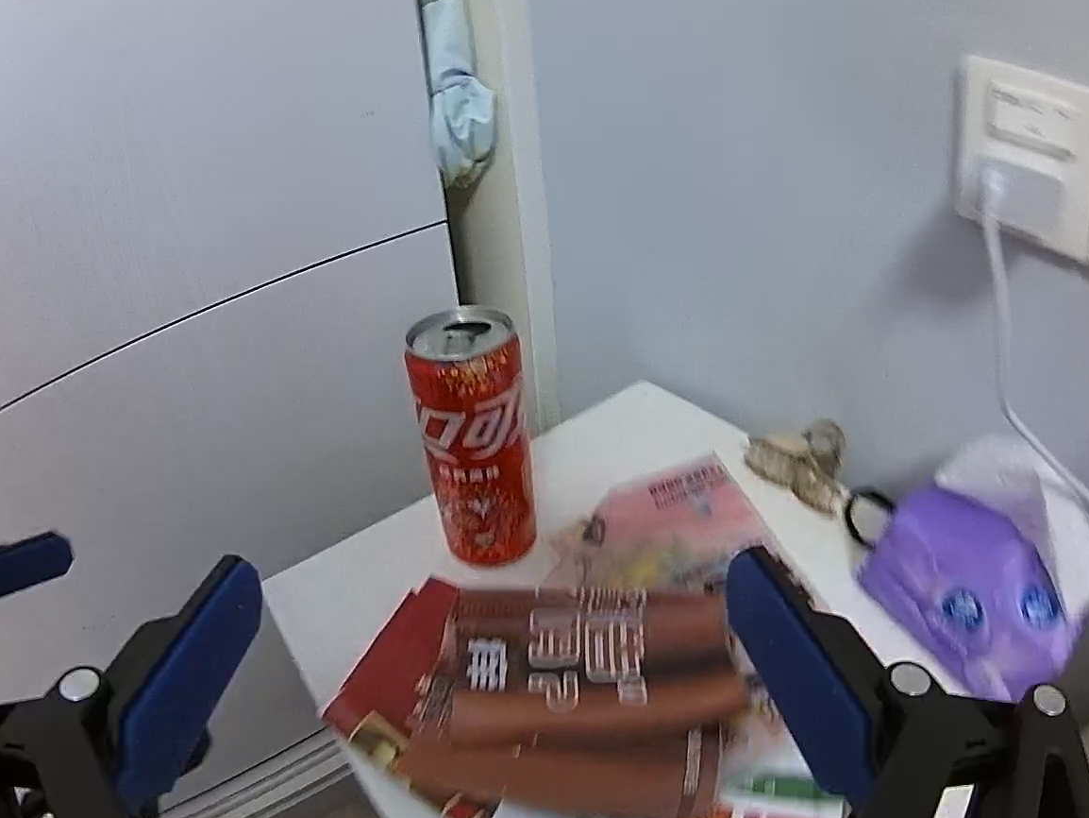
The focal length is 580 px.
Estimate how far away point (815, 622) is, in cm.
8.0
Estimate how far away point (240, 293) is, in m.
0.409
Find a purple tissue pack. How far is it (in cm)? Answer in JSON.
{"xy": [960, 577], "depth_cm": 20.3}
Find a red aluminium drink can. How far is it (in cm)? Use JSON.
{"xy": [461, 355], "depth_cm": 26.8}
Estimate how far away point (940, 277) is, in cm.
24.8
